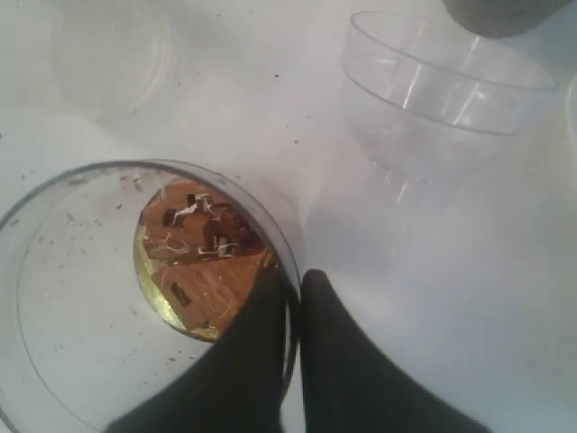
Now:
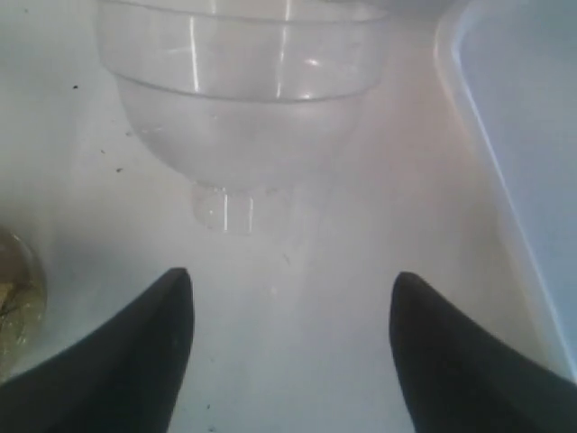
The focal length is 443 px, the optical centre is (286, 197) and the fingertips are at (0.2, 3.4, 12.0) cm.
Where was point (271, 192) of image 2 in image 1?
[423, 180]
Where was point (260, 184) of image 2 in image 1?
[420, 176]
